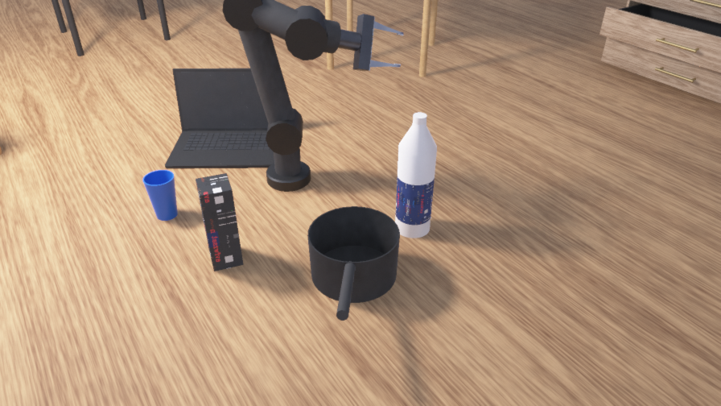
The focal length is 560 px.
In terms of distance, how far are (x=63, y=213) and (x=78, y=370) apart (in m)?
0.562

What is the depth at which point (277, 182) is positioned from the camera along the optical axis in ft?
5.063

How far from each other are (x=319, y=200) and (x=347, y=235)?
219 millimetres

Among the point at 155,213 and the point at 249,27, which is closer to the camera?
the point at 249,27

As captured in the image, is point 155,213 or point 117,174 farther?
point 117,174

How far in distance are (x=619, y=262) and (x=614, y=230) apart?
126mm

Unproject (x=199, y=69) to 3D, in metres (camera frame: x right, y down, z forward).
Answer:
(-0.499, -0.412, 1.739)

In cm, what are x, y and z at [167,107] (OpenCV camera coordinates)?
(-68.8, -34.0, 200.5)

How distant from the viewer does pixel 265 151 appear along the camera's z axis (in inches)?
67.66

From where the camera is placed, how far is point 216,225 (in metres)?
1.220

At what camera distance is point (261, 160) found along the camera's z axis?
1.674 metres

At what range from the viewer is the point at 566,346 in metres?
1.105

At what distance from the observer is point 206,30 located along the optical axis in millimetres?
2731

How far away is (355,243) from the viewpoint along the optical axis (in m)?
1.354

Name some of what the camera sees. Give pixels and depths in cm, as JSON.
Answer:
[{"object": "laptop", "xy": [220, 121], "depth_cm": 181.6}, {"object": "bottle", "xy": [415, 179], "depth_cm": 129.2}, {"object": "box", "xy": [220, 221], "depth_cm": 121.6}, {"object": "pot", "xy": [353, 244], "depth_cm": 135.5}]

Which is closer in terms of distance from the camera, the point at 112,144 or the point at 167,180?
the point at 167,180

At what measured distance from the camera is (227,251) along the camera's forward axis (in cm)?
126.6

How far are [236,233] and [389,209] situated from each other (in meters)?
0.431
